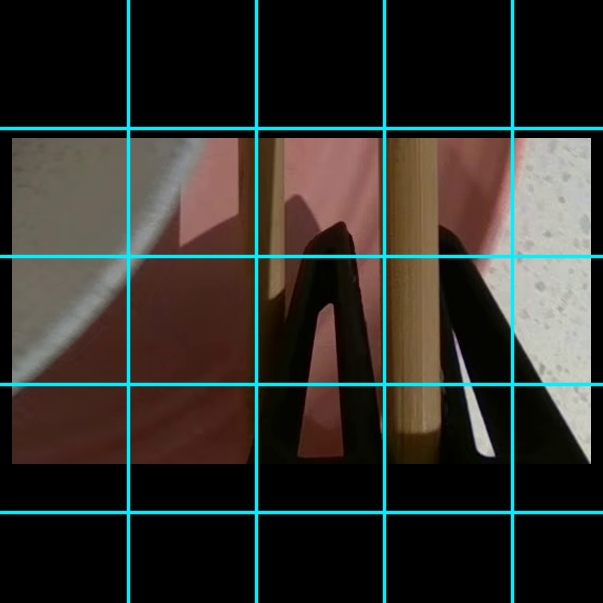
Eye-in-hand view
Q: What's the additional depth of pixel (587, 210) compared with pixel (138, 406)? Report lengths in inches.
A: 2.5
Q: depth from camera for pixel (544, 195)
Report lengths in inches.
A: 7.1
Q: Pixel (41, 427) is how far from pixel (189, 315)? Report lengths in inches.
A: 1.3
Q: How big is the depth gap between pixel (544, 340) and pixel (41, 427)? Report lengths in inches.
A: 2.6
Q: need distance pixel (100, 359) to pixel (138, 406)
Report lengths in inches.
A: 0.4
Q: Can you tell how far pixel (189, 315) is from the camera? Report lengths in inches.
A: 5.2
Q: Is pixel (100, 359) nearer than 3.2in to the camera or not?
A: no
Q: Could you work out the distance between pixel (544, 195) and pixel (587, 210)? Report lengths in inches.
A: 0.7
